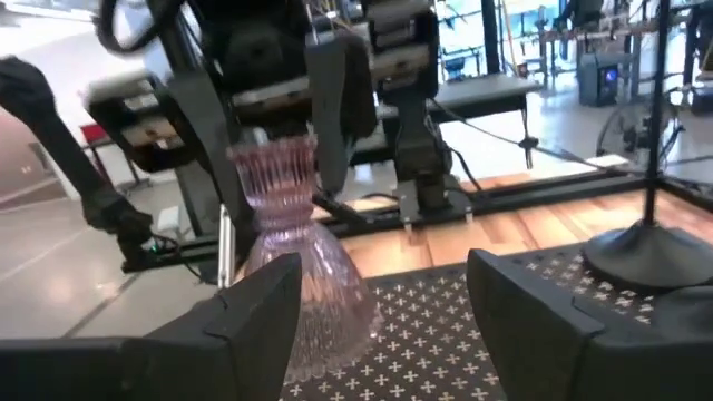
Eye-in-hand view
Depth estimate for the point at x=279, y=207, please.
0.151 meters
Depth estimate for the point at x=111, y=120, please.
0.185 meters
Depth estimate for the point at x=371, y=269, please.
0.572 meters
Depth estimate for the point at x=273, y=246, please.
0.153 meters
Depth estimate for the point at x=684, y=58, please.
3.768 meters
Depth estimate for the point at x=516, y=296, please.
0.080 meters
